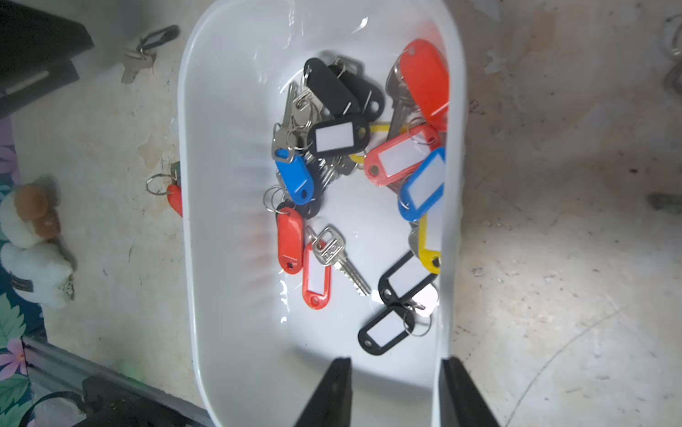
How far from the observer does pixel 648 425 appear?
13.6cm

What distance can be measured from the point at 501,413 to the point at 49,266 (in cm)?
51.9

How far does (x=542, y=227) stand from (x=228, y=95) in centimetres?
19.1

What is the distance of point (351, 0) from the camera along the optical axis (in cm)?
13.7

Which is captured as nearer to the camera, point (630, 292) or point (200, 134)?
point (630, 292)

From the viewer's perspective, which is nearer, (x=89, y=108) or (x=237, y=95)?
(x=237, y=95)

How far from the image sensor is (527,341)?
0.160 m

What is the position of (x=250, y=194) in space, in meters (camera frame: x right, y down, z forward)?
(-0.060, -0.013, 0.220)

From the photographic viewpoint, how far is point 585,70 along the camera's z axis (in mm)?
129

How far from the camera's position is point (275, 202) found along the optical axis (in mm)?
233

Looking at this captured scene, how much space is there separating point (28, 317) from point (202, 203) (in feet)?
1.842

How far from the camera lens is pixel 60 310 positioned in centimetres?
48.9

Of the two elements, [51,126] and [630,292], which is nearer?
[630,292]

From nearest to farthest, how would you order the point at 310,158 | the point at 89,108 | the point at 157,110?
the point at 310,158
the point at 157,110
the point at 89,108

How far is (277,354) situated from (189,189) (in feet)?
0.420

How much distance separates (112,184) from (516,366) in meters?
0.415

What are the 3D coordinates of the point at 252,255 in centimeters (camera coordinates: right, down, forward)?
(-5.9, 2.6, 22.5)

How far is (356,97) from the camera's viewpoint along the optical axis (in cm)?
18.9

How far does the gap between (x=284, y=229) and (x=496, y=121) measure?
0.504 ft

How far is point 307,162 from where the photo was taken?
0.213m

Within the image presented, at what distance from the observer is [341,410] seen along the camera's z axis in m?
0.077

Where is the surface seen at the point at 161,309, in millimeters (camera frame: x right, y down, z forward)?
(-186, 93, 355)

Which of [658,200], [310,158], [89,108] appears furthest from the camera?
[89,108]
